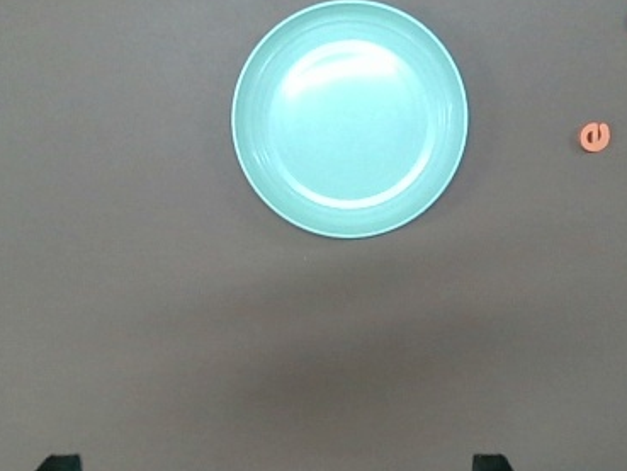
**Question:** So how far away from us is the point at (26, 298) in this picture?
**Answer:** roughly 0.606 metres

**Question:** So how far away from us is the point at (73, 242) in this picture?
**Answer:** roughly 0.596 metres

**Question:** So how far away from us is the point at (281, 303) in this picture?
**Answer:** roughly 0.601 metres

